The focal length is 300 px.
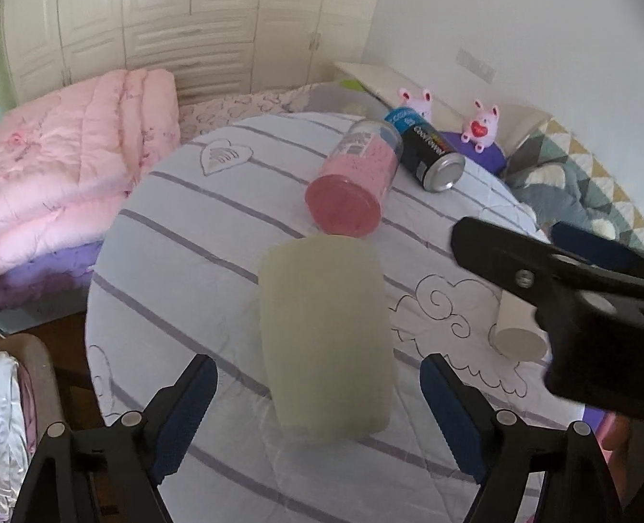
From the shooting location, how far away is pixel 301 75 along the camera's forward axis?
1.76 m

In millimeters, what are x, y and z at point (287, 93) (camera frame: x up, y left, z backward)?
(933, 186, -1441)

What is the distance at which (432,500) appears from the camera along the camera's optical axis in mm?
143

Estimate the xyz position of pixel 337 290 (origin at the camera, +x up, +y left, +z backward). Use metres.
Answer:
(-0.015, -0.008, -0.151)

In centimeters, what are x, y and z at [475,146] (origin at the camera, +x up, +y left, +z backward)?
(37.4, -49.1, -80.7)

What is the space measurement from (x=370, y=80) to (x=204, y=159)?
1.40 meters

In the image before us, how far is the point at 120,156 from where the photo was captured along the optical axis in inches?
22.23

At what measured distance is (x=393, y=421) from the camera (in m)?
0.18

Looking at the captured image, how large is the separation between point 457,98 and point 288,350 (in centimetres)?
158.0

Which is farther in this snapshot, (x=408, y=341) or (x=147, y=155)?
(x=147, y=155)

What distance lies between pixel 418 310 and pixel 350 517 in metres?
0.17

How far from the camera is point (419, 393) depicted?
0.19 meters

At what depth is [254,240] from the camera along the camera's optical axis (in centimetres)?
24.9

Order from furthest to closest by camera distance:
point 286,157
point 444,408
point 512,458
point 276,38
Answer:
point 276,38 → point 286,157 → point 444,408 → point 512,458

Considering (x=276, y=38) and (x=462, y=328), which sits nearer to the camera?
(x=462, y=328)

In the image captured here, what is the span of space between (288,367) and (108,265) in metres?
0.19

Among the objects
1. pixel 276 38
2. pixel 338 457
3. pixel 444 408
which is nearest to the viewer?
pixel 444 408

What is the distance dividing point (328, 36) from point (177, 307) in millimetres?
2083

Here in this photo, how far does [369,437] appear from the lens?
16.8 cm

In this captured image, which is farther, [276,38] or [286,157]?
[276,38]

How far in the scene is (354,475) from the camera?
5.90 inches

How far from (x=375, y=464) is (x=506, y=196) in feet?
1.38

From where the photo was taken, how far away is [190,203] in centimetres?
26.1
